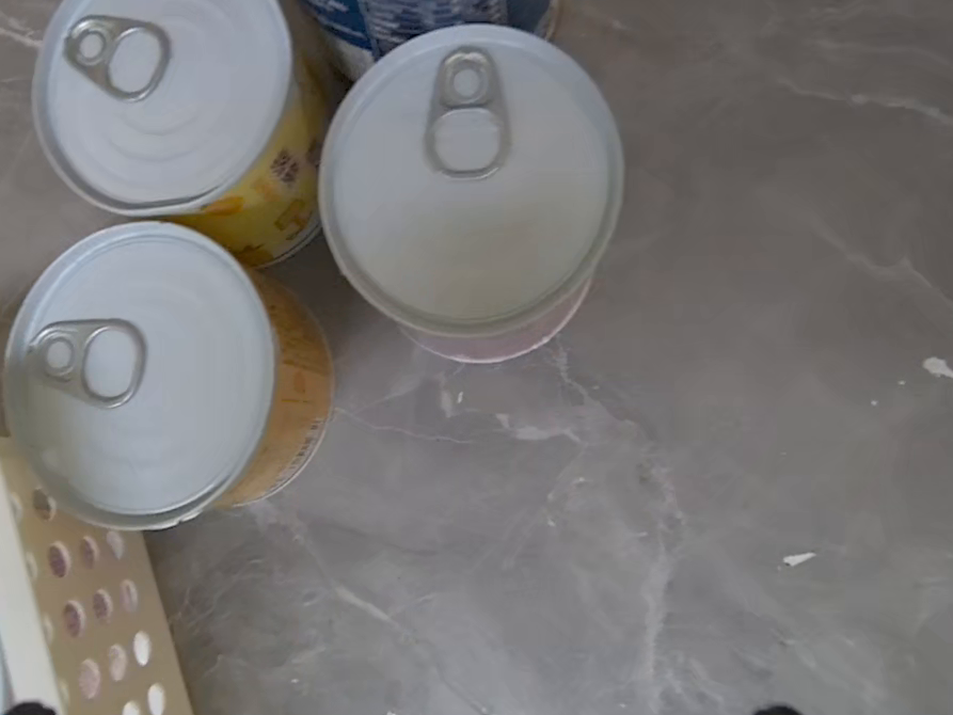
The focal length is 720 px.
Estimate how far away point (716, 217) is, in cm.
23.2
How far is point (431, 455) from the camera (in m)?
0.237
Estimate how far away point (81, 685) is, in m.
0.170
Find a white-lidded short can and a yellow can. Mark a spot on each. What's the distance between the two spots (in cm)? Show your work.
White-lidded short can: at (470, 185), depth: about 18.4 cm
Yellow can: at (178, 96), depth: about 19.9 cm
Difference across the image: about 8.3 cm
Depth difference = 19.9 - 18.4 = 1.5 cm
Straight-line distance = sqrt(difference across the image^2 + depth difference^2) = sqrt(8.3^2 + 1.5^2) = 8.4 cm
